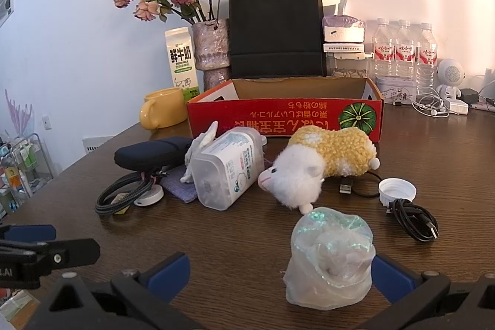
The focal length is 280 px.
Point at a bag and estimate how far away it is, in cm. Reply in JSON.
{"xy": [331, 266], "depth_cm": 16.0}
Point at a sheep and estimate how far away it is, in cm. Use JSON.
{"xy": [318, 159], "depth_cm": 28.6}
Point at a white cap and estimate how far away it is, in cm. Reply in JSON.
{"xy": [397, 190], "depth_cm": 28.2}
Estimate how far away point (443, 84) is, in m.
0.660
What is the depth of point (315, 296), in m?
0.162
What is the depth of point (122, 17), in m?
0.807
